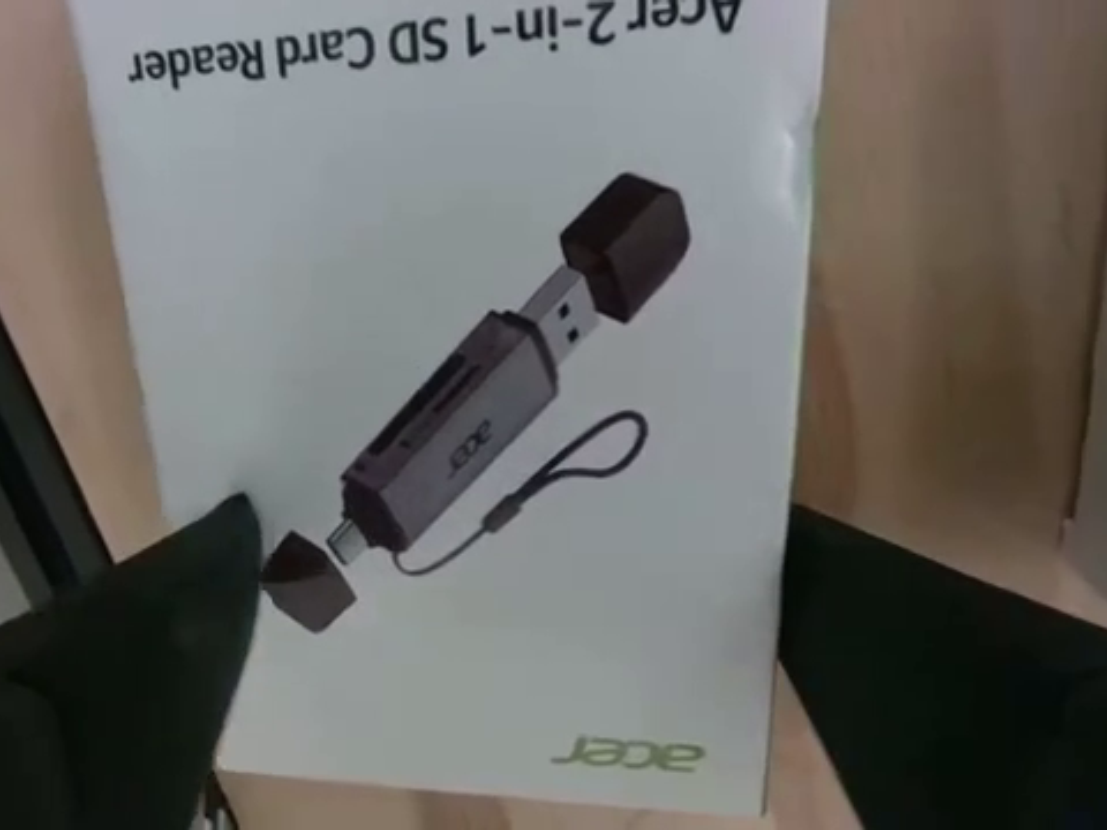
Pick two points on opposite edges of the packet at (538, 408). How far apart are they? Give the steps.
Real span ≈ 7.9 cm
Edge pixels: (144, 408), (796, 408)
Apparent span = 796 − 144 = 652 px
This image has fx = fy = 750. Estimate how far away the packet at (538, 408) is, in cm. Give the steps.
Distance from the camera = focal length × real span ÷ apparent span = 750 × 7.9 ÷ 652 = 9.1 cm
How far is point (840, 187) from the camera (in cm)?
9.0
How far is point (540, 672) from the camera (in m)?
0.099
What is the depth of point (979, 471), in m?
0.099
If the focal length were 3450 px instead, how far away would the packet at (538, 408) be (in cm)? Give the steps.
Distance from the camera = focal length × real span ÷ apparent span = 3450 × 7.9 ÷ 652 = 41.8 cm
